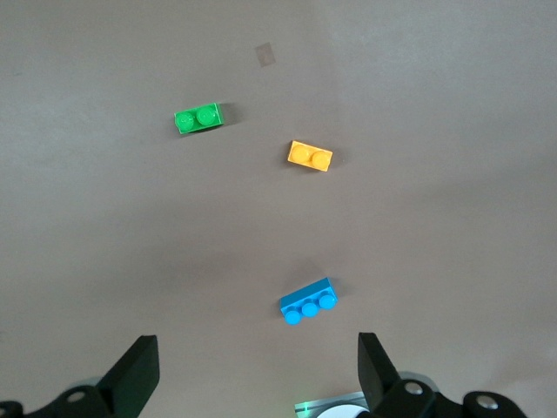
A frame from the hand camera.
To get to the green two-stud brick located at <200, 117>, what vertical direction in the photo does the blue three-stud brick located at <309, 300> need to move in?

up

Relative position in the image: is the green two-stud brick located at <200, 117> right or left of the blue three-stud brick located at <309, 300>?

left

